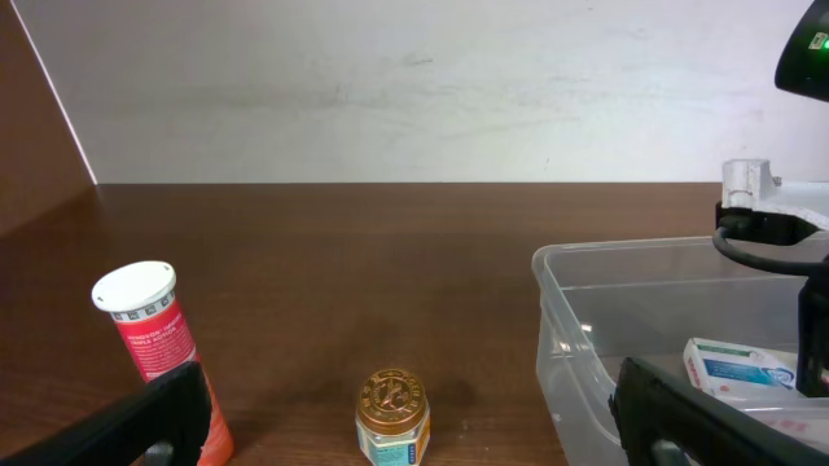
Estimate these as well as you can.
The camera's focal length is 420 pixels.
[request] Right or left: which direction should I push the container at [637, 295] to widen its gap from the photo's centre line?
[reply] right
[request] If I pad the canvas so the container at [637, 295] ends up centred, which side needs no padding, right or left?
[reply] left
